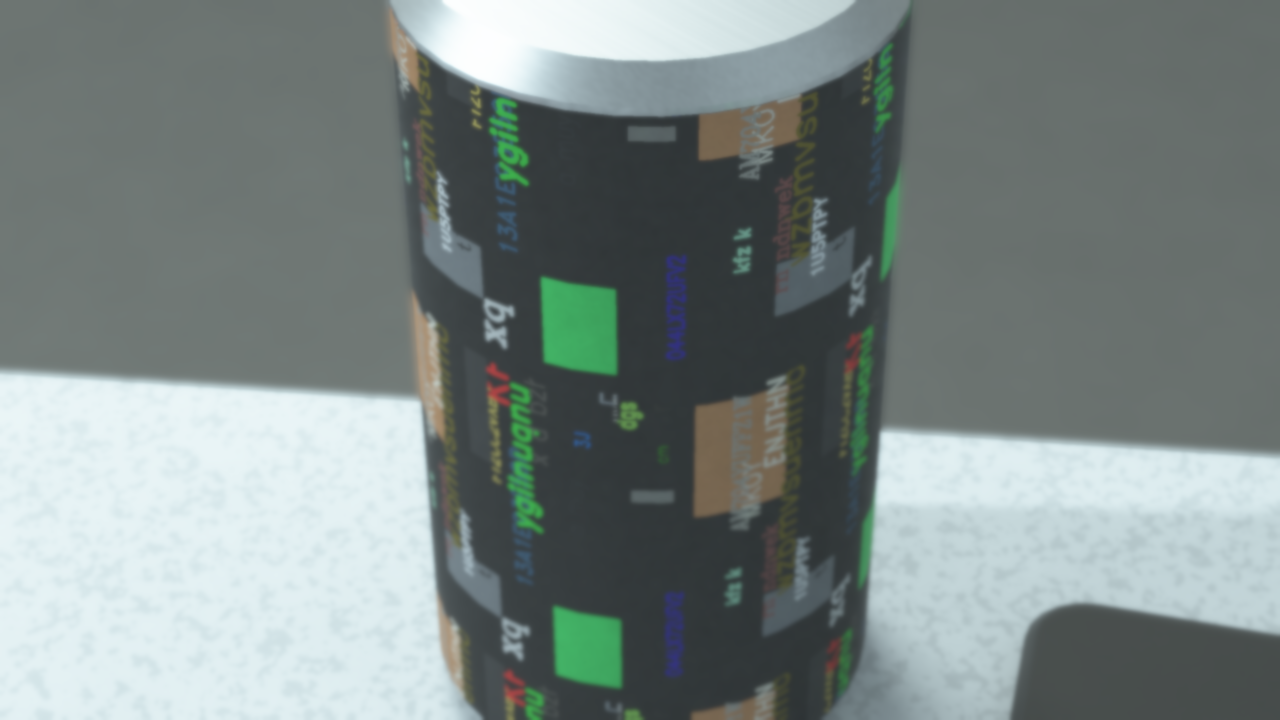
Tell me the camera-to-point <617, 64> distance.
270 millimeters
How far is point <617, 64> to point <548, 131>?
12 millimeters
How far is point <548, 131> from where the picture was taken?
274 millimeters
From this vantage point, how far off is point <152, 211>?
1541 millimeters
